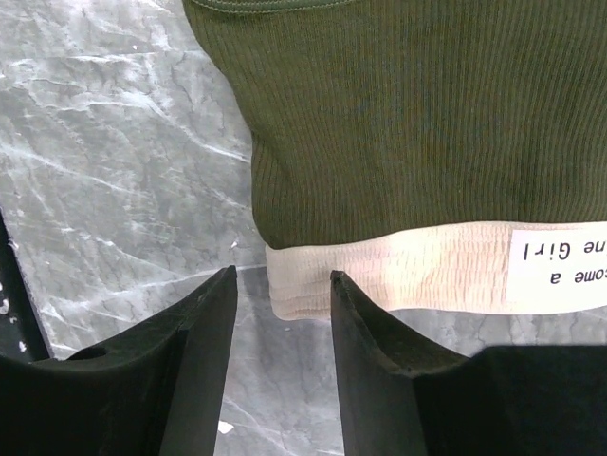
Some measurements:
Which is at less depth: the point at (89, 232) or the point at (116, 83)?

the point at (116, 83)

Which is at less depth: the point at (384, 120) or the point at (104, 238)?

the point at (384, 120)

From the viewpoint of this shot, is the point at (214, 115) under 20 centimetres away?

yes

